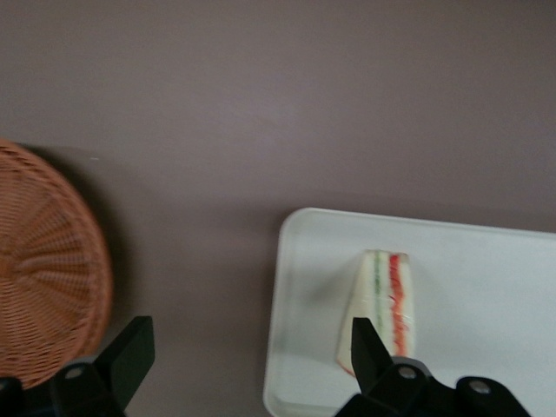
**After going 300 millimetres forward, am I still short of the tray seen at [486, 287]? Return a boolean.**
False

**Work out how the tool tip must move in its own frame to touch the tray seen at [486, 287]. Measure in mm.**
The fingertips will meet the tray seen at [486, 287] after a gripper-frame move of 250 millimetres to the right, 69 millimetres down and 210 millimetres forward.

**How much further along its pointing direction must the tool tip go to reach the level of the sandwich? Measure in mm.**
Still 172 millimetres.

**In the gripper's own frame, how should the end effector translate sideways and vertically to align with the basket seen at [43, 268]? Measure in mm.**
It's 257 millimetres to the left and 47 millimetres down in the gripper's frame.

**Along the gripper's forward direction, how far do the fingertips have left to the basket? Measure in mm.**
Looks like 214 millimetres.

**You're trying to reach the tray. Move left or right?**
My answer: right.

